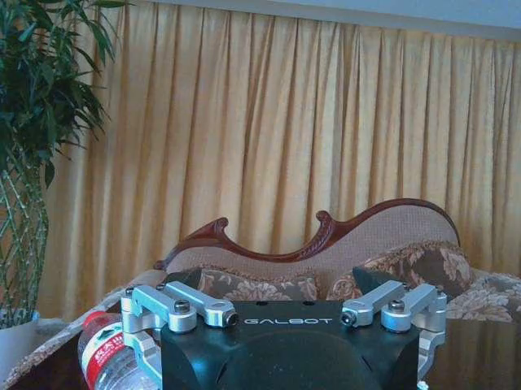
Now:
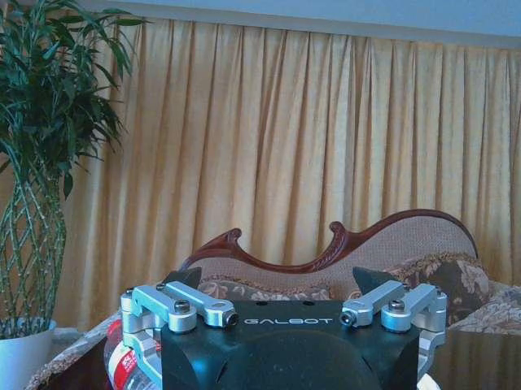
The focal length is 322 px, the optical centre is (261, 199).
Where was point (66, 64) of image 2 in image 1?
[44, 47]
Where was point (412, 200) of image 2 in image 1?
[398, 189]
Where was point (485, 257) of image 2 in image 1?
[467, 245]
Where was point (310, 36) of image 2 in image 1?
[298, 23]
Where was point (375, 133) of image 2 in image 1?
[363, 123]
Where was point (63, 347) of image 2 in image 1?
[44, 338]
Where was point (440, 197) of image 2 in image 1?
[425, 186]
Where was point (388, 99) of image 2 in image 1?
[376, 88]
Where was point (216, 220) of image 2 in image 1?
[202, 209]
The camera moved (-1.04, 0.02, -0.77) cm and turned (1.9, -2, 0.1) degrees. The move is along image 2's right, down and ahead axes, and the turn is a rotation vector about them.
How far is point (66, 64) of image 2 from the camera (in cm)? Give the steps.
Match in image 1: (44, 47)
Lens distortion: small
Corrected for the turn = (44, 47) rotated by (-1.9, 2, -0.1) degrees = (63, 63)
Parallax in x = 63 − 66 = -3 px, too small to triangulate
Depth ≈ 174.7 cm
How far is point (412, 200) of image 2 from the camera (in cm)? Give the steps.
Match in image 1: (398, 189)
Lens distortion: small
Corrected for the turn = (398, 189) rotated by (-1.9, 2, -0.1) degrees = (411, 199)
Parallax in x = 411 − 412 = -1 px, too small to triangulate
Depth ≈ 237.2 cm
